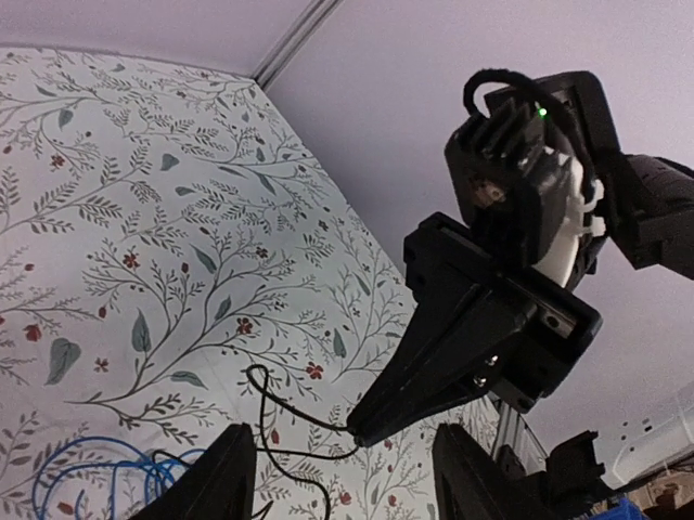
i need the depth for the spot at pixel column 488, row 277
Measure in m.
0.149
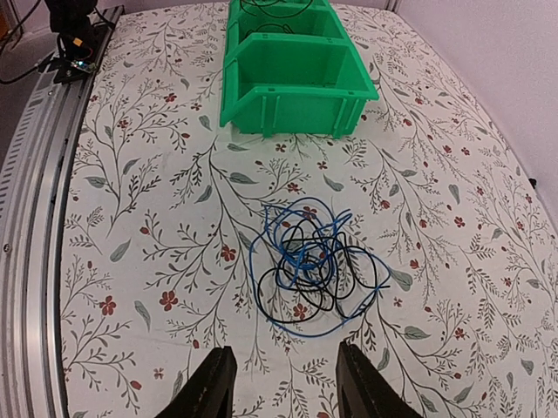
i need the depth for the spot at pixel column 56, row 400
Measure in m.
0.185
